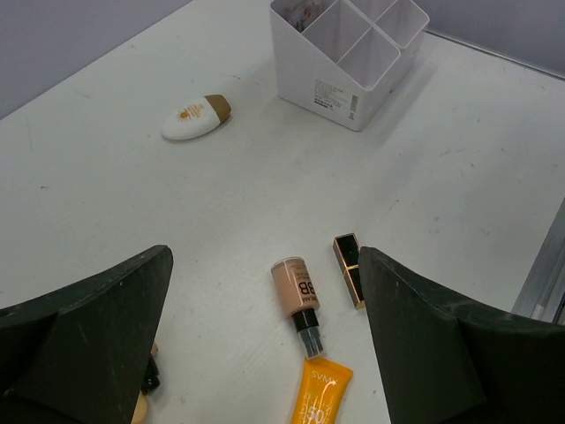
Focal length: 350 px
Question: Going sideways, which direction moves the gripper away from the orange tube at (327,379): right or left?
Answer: left

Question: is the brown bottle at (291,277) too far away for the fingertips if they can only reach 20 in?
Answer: nope

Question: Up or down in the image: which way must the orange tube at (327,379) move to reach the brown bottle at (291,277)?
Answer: up

